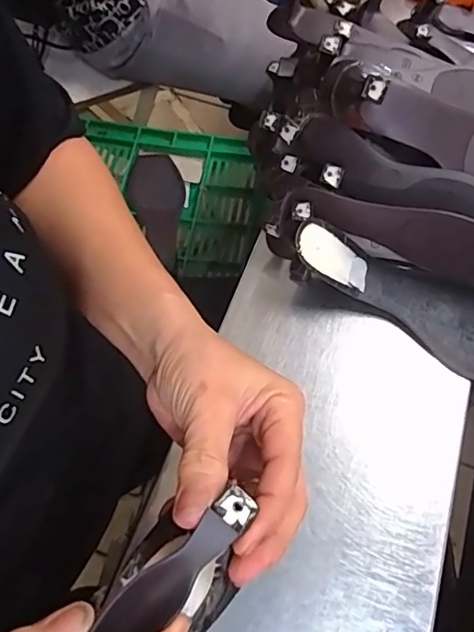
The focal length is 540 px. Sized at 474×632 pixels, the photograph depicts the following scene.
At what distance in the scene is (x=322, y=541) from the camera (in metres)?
0.363

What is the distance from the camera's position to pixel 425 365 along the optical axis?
0.412 meters

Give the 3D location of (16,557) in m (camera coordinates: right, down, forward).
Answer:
(-0.127, 0.140, 0.346)

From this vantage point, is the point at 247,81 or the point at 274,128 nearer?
the point at 274,128

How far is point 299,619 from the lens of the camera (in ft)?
1.127

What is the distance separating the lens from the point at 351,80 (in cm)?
37.6

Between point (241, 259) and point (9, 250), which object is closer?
point (9, 250)

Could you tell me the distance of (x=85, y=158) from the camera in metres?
0.392

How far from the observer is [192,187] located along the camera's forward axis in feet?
2.524

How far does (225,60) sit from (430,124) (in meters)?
0.442

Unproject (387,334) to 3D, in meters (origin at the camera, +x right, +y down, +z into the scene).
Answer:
(0.121, 0.014, 0.422)

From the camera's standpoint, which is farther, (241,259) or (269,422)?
(241,259)

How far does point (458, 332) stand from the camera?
41.6 cm

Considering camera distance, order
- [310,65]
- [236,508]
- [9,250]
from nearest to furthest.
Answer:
1. [236,508]
2. [9,250]
3. [310,65]

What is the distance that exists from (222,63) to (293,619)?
681 millimetres

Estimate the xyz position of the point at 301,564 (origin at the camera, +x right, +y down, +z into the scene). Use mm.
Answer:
(43, 157, 356)

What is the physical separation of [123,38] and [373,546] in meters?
0.728

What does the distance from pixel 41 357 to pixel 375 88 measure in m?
0.267

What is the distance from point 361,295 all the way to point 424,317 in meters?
0.054

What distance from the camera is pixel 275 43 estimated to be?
72.5 centimetres

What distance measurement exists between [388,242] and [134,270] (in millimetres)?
209

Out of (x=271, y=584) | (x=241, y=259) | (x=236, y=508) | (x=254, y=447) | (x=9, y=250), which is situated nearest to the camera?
(x=236, y=508)

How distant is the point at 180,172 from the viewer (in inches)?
30.65
